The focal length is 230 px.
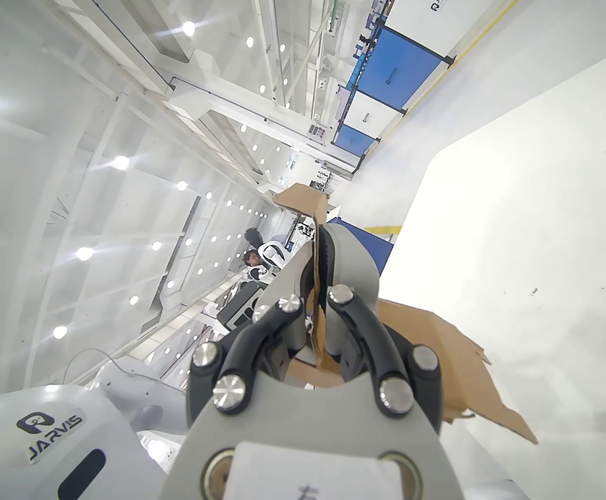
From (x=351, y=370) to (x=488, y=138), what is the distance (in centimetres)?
68.0

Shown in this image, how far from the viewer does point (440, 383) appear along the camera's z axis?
0.063m

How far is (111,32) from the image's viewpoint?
7.171ft

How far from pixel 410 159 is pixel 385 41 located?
73.85 inches

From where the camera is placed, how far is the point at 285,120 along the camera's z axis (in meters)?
4.243

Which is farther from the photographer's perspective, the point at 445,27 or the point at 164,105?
the point at 164,105

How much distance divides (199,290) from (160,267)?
5.097 feet

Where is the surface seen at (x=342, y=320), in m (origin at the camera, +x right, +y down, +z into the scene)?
(0.011, 0.030, 0.080)

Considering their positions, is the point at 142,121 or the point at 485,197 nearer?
the point at 485,197

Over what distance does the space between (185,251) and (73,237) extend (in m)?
2.827

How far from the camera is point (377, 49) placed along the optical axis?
337.5 cm

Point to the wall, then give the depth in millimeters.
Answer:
[318, 285], 111 millimeters

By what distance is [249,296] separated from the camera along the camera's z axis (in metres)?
0.293

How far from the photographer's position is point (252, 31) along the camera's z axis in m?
4.424

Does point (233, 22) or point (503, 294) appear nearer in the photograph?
point (503, 294)

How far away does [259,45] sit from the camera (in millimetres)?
4696

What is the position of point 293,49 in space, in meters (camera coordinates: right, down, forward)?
(-0.464, -4.590, 5.408)

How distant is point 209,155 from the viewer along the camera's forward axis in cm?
541.3
